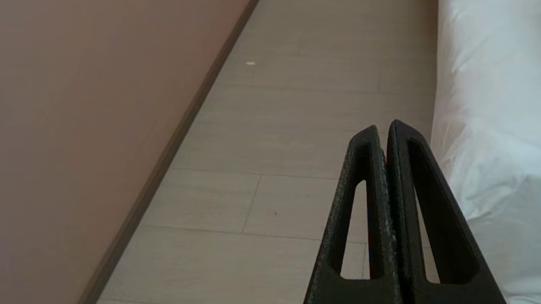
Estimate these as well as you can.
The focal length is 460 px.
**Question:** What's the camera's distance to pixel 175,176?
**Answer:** About 129.0 centimetres

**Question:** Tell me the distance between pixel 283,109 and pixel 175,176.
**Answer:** About 40.5 centimetres

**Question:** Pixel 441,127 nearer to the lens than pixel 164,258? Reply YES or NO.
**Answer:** YES

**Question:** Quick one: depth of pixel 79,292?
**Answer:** About 97.0 centimetres

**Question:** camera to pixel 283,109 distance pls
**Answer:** About 148.3 centimetres

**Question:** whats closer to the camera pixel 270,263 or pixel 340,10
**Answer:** Pixel 270,263

